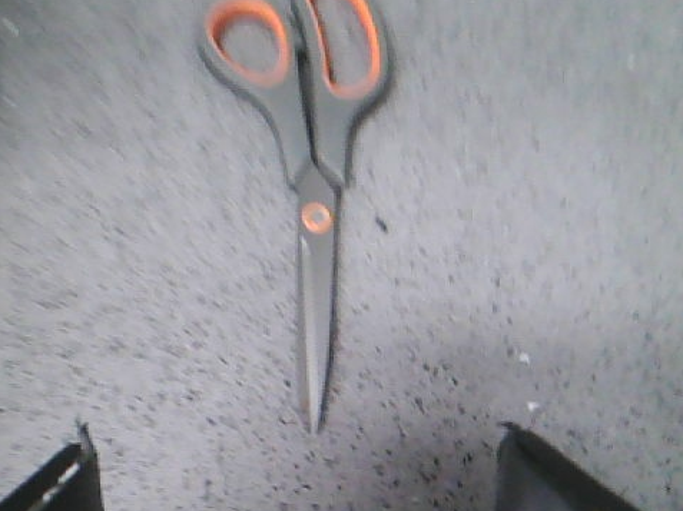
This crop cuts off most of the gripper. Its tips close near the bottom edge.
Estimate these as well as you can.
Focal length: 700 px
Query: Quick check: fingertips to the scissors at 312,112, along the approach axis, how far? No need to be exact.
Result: 19cm
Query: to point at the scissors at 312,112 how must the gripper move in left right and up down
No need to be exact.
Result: right 1cm, up 4cm
